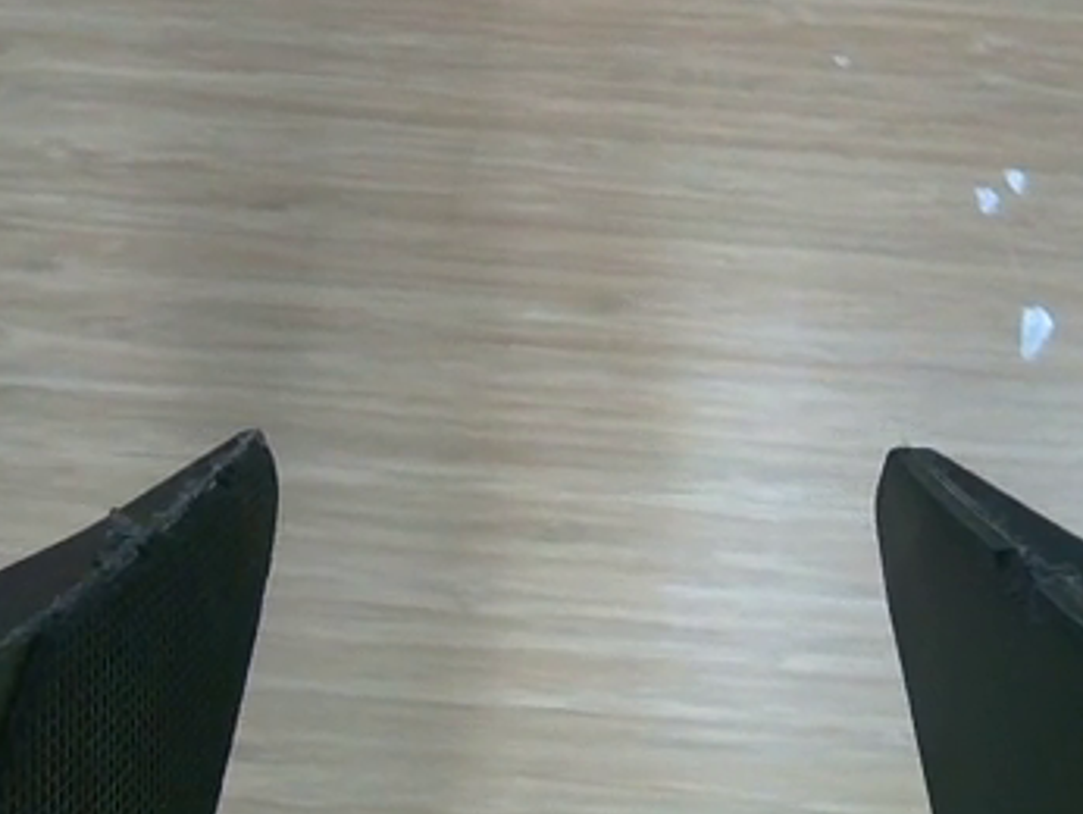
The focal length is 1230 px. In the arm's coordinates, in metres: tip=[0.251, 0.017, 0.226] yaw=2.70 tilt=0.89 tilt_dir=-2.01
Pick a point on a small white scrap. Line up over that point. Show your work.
Small white scrap: pixel (1037, 324)
Going straight down, the gripper lands at: (597, 388)
Error right in the picture ≈ 0.130 m
Error up in the picture ≈ 0.019 m
Picture right, in the arm's axes = (cos(yaw), sin(yaw)) = (cos(2.70), sin(2.70)) = (-0.904, 0.427)
Picture up, in the arm's axes = (-sin(yaw), cos(yaw)) = (-0.427, -0.904)
Move = error right × picture right + error up × picture up = 0.130 × (-0.904, 0.427) + 0.019 × (-0.427, -0.904) = (-0.126, 0.038) m
New position = tip + move = (0.251, 0.017) + (-0.126, 0.038) = (0.125, 0.055) m
Length of the move = √((-0.126)² + 0.038²) = 0.132 m
Lined up before the move (within 0.02 m)? 0.132 ≥ 0.02, so no
